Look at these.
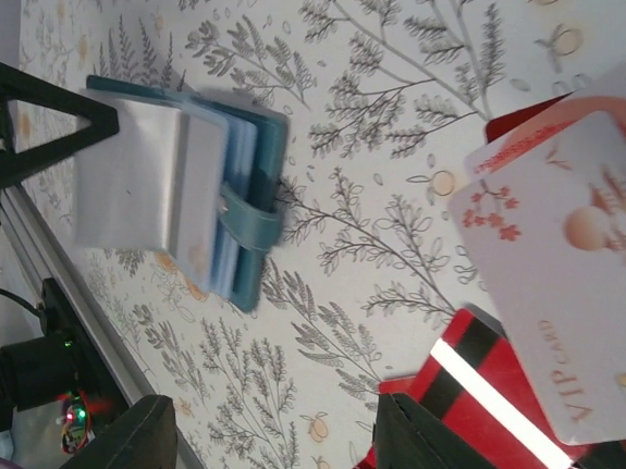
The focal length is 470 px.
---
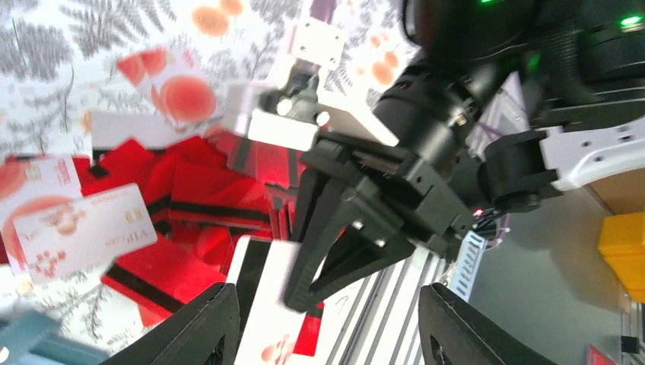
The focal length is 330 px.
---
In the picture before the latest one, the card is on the right.
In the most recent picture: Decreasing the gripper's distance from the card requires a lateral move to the left.
